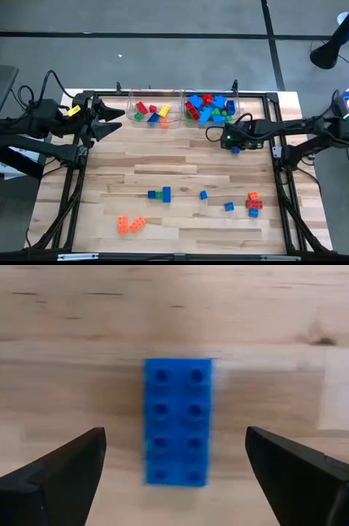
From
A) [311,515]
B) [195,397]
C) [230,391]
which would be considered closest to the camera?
[311,515]

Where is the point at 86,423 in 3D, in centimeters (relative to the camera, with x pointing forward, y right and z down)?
(13.9, -5.3, 1.7)

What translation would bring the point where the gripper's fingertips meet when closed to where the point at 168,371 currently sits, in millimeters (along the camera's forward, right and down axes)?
(4, -5, -30)

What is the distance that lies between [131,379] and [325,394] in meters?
0.11

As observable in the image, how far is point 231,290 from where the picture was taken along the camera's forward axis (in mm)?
130

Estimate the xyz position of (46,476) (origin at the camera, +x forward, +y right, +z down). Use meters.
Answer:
(0.060, -0.034, 0.022)

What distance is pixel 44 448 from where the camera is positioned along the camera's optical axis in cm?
14.1

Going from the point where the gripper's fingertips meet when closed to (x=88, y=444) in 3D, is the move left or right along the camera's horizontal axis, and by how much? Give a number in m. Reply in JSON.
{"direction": "left", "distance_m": 0.033}

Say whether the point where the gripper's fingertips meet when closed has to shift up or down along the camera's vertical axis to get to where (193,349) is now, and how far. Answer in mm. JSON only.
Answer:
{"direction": "up", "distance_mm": 45}

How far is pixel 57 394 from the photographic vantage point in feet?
0.45

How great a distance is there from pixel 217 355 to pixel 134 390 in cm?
5.1

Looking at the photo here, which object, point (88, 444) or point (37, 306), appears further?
point (37, 306)

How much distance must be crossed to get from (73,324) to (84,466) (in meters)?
0.09

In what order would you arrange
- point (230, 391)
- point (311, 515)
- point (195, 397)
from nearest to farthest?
point (311, 515) < point (195, 397) < point (230, 391)

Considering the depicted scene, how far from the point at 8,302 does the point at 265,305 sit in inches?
5.70

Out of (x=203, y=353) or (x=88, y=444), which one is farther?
(x=203, y=353)

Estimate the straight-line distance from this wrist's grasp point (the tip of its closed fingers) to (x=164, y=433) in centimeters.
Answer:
1.0

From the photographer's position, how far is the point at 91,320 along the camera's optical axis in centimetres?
13.1

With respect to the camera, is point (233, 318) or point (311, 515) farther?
point (233, 318)

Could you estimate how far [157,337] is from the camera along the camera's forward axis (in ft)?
0.44

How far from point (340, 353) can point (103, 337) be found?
13.1cm

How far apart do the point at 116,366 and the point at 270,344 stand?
8.7cm

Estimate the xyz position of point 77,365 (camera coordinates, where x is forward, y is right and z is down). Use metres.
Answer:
(0.134, -0.057, -0.018)

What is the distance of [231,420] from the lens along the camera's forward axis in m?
0.14

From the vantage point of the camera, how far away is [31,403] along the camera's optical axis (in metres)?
0.14

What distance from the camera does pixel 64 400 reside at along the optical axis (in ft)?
0.45

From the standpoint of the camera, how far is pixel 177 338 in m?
0.13
